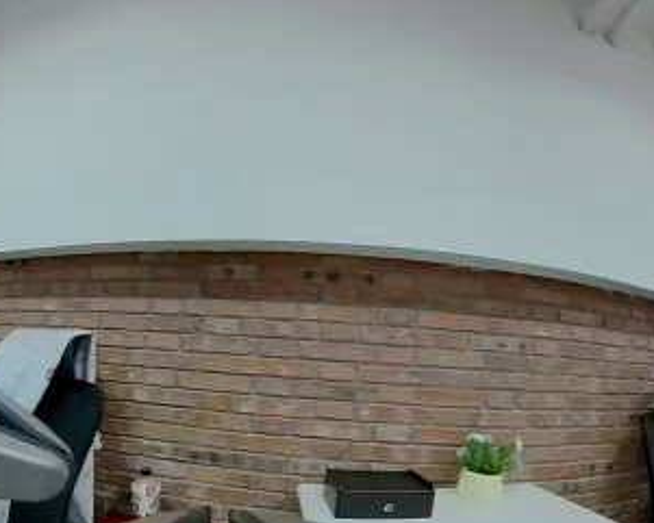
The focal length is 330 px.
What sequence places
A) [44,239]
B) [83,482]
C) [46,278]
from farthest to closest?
[46,278] > [44,239] > [83,482]

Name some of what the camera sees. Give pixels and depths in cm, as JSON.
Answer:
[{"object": "box", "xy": [381, 493], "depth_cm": 65.4}]

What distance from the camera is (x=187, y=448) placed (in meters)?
0.832

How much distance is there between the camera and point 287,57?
3.639 ft

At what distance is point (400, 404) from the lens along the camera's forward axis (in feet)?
3.193

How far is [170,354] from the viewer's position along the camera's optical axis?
918mm

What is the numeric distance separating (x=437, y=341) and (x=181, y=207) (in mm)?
890

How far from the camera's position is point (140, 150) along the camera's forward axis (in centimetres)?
94.7

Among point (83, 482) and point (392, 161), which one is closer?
point (83, 482)

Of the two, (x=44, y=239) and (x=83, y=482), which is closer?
(x=83, y=482)

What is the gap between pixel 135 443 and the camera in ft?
2.645

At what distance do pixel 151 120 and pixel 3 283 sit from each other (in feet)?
2.897

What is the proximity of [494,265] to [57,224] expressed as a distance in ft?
4.612

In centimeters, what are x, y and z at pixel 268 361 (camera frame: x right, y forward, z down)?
(-17.0, 95.7, 30.1)

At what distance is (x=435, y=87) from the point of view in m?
1.167

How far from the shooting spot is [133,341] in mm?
912

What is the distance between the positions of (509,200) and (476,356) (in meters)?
0.502

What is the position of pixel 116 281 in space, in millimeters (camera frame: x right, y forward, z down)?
(-709, 968, 39)
